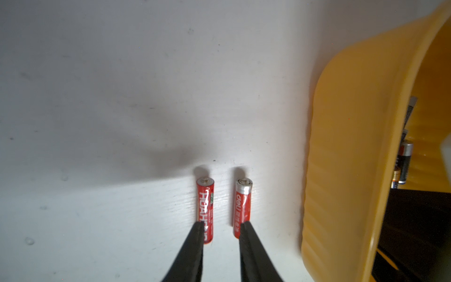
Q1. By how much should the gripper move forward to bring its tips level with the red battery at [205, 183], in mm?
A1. 25

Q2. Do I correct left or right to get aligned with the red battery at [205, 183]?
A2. left

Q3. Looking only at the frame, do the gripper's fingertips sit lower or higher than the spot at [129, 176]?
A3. lower

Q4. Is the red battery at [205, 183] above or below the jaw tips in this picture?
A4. above

